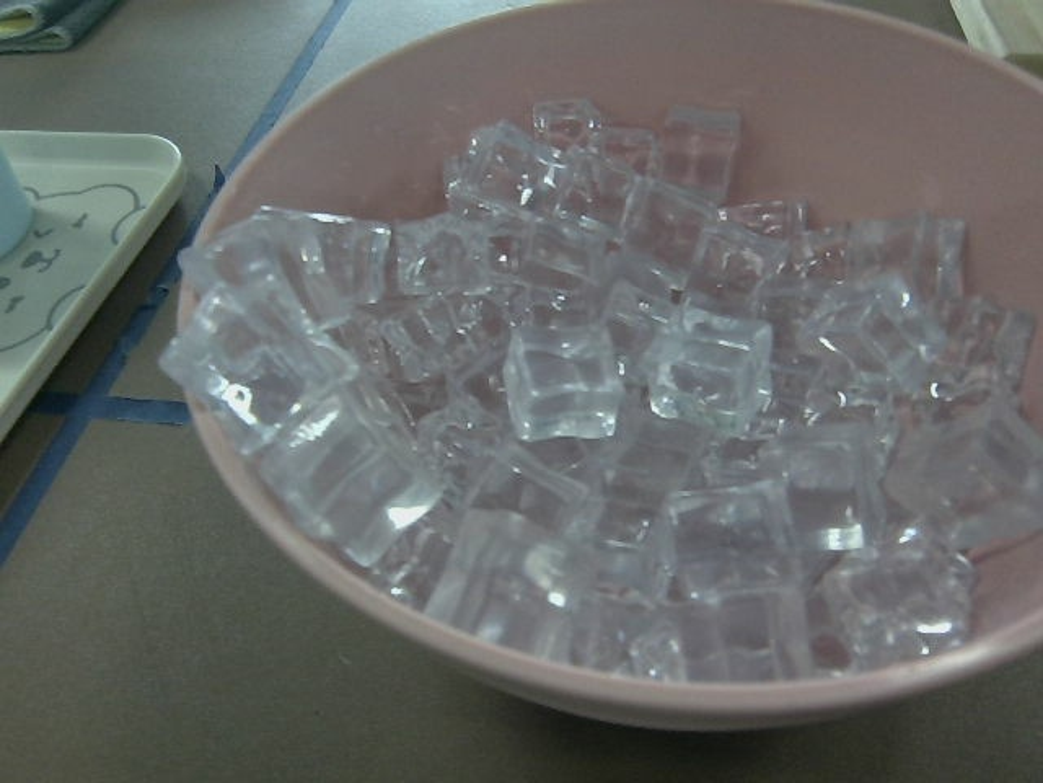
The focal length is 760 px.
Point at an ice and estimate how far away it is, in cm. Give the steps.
Location: (563, 382)
Opposite edges: (506, 383), (620, 381)
Apparent span = sqrt((620 - 506)^2 + (383 - 381)^2) = 114 px
True span ≈ 2.7 cm
Distance from the camera = focal length * true span / apparent span = 760 * 2.7 / 114 = 18.0 cm
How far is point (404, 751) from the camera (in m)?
0.187
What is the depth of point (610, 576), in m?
0.146
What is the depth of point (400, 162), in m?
0.216
